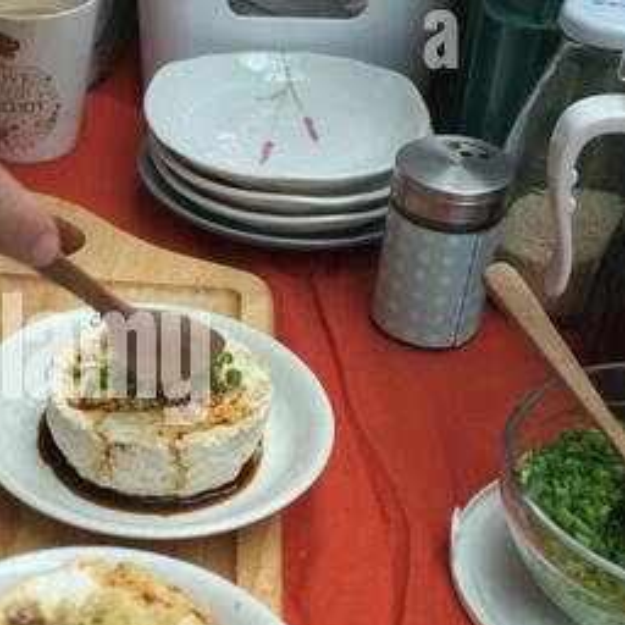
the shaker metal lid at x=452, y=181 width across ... 2 inches
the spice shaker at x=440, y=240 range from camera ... 31 inches
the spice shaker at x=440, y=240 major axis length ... 4 inches
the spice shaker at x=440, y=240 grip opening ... 2 inches
